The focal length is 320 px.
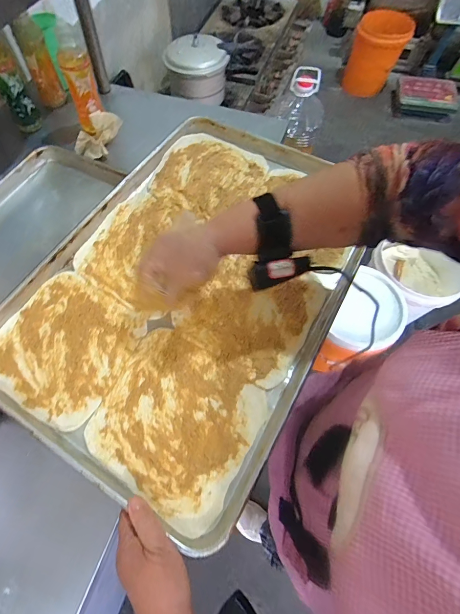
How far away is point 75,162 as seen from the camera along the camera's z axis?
571mm

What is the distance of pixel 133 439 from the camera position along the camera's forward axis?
0.377 m

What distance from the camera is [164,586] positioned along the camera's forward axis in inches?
11.35

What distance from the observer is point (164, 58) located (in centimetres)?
129.2

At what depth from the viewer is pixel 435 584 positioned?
20.4 cm

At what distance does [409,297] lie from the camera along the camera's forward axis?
3.975ft

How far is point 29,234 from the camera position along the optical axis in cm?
54.4

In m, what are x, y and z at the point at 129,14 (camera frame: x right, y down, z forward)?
(-0.431, -1.217, 1.251)

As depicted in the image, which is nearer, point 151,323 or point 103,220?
point 151,323

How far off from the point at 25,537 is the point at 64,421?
0.304m

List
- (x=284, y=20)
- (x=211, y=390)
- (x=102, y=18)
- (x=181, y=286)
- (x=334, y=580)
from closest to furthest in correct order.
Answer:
1. (x=334, y=580)
2. (x=181, y=286)
3. (x=211, y=390)
4. (x=102, y=18)
5. (x=284, y=20)

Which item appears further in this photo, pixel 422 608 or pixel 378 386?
pixel 378 386

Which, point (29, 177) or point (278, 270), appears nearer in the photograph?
point (278, 270)

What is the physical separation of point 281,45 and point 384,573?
261.5 cm

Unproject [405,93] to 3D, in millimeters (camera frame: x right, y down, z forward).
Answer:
(1157, -1464, 2316)

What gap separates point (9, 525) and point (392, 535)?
57.1 centimetres

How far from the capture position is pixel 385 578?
227mm

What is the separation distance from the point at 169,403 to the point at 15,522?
0.373 meters

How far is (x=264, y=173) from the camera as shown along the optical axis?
0.589 metres

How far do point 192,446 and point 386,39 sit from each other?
112.33 inches

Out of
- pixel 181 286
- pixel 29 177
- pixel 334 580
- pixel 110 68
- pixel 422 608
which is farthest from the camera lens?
pixel 110 68

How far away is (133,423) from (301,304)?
0.282 meters

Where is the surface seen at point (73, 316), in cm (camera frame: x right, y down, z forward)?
(-23.2, 1.3, 43.9)
